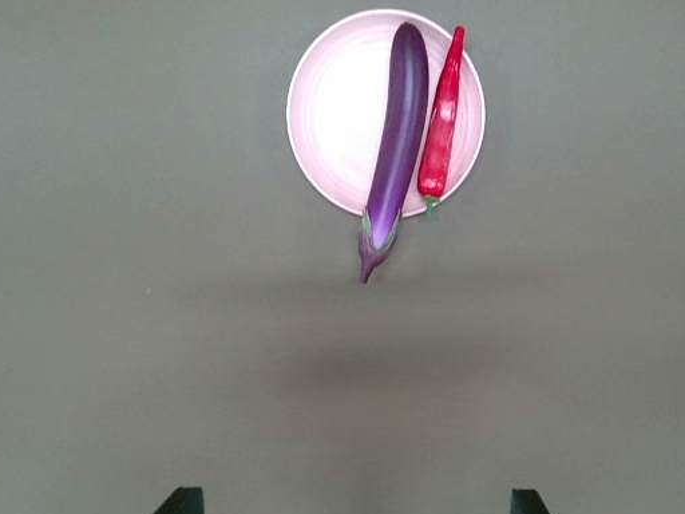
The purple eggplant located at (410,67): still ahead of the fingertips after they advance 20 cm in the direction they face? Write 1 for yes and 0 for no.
1
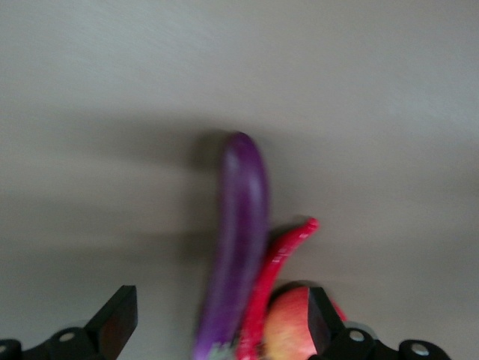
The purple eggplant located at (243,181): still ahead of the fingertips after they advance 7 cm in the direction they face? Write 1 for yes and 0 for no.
0
